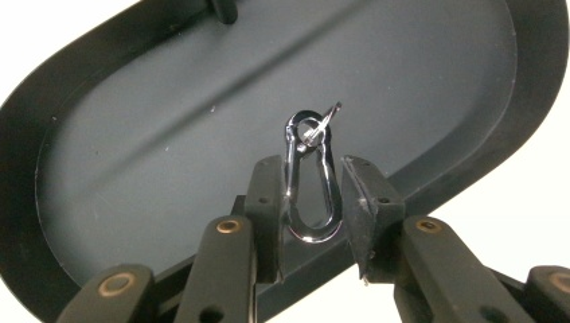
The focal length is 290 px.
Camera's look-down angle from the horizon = 86°
